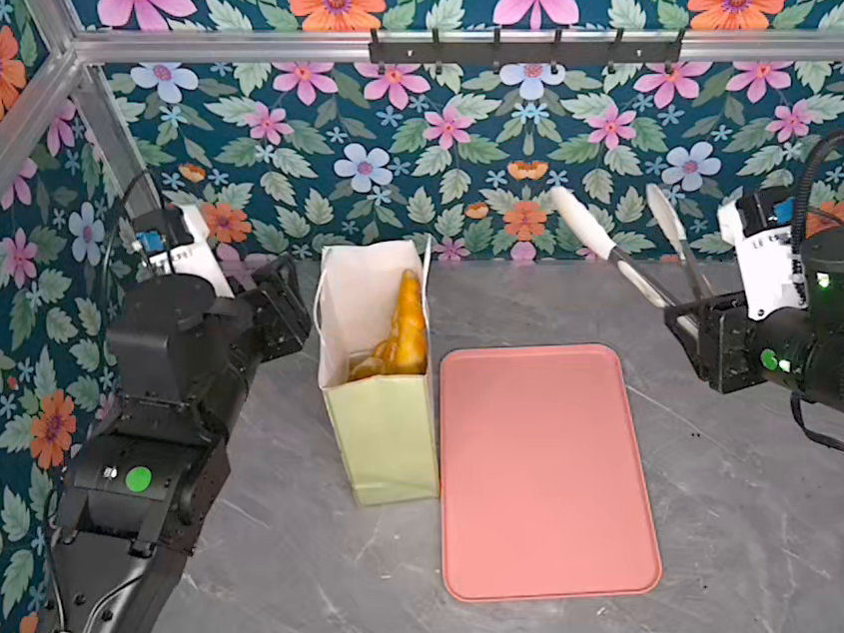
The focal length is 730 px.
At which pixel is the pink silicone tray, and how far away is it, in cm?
(545, 486), 97.2 cm
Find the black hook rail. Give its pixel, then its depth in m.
(434, 53), 0.937 m
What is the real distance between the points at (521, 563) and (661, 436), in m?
0.268
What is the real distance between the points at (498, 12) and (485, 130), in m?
0.176
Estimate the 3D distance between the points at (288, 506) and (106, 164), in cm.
57.4
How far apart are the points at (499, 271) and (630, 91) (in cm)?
36.0
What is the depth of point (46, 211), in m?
0.942
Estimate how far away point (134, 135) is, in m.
1.075
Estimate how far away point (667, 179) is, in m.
1.136
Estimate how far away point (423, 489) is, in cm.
93.9
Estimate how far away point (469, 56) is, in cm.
94.1
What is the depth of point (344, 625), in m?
0.871
